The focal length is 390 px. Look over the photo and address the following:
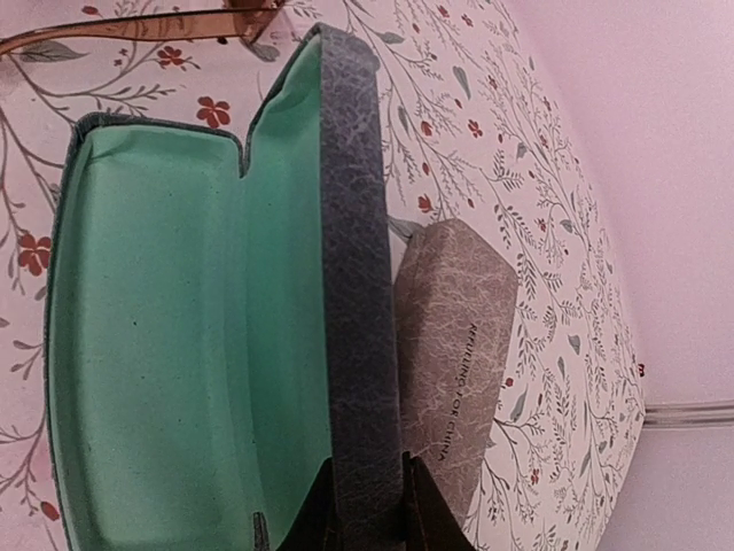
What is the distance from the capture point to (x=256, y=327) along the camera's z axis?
12.6 centimetres

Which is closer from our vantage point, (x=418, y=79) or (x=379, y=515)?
(x=379, y=515)

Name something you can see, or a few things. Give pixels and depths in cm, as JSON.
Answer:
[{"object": "raised lid", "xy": [358, 264], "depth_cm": 7.6}, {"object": "closed grey-brown case", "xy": [453, 346], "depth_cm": 17.2}]

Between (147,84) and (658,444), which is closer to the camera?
(147,84)

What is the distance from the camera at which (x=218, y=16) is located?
149mm

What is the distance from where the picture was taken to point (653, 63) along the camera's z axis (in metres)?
0.339

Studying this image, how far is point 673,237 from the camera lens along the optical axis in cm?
41.2

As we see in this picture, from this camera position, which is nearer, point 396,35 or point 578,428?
point 396,35

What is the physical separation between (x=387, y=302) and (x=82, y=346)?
4.16 inches

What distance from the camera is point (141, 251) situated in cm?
12.3

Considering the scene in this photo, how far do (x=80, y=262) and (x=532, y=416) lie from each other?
29.8 centimetres

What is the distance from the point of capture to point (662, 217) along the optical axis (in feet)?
1.361

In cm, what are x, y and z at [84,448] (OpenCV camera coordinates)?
(-9.6, 5.9, 9.8)

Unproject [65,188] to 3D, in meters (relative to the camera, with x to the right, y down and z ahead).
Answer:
(-0.108, -0.030, 0.108)

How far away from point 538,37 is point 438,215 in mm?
383

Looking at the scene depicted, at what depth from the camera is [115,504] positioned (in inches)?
3.90

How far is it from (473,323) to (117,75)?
0.651 ft

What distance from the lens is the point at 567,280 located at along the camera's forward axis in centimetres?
33.8
